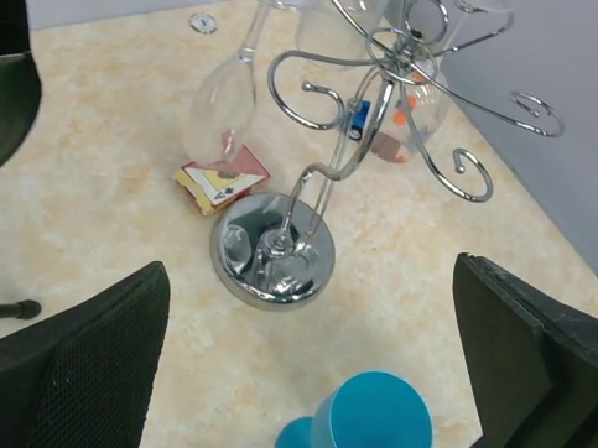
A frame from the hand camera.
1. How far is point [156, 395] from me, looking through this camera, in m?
0.524 m
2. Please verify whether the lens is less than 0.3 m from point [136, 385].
yes
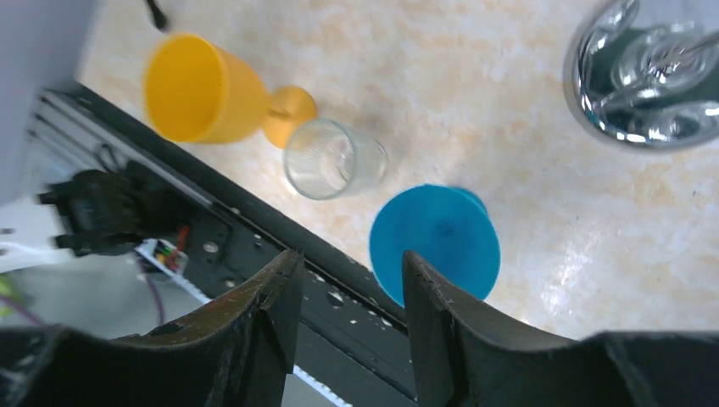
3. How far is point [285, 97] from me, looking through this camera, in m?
0.432 m
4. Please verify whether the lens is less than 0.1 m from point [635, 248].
no
